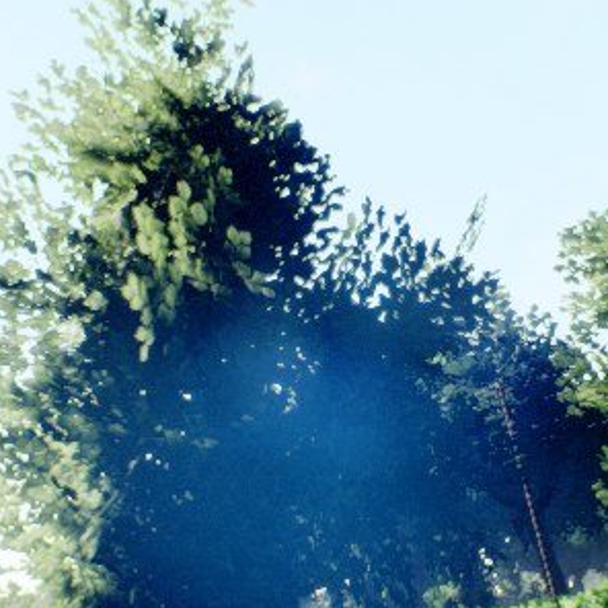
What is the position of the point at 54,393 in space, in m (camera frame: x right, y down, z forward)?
(-1.43, 0.54, 3.96)

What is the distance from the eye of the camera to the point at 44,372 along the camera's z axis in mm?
3823

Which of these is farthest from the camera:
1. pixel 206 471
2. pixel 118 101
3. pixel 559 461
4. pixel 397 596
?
pixel 559 461

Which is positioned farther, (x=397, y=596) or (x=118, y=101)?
(x=118, y=101)

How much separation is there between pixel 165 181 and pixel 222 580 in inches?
104

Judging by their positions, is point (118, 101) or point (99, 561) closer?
point (99, 561)

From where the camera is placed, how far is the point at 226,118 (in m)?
5.07

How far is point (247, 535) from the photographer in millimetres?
3540

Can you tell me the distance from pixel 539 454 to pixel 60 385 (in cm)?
6806

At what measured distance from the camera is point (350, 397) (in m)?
3.87

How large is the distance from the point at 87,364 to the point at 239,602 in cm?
192

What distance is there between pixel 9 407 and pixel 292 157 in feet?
9.24

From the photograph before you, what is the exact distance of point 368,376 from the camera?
15.7 ft

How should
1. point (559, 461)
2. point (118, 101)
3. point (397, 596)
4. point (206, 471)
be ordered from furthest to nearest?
point (559, 461) → point (118, 101) → point (397, 596) → point (206, 471)

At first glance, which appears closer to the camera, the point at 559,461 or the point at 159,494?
the point at 159,494

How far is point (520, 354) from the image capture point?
70.6 meters

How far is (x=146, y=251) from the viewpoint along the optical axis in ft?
11.2

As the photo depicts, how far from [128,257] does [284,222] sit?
1.09m

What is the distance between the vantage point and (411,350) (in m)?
4.43

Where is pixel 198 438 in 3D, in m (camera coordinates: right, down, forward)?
(-0.57, 0.76, 3.65)

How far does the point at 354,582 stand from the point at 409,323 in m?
1.83

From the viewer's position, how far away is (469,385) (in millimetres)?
68710

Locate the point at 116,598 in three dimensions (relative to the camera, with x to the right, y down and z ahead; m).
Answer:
(-1.18, 1.90, 4.23)
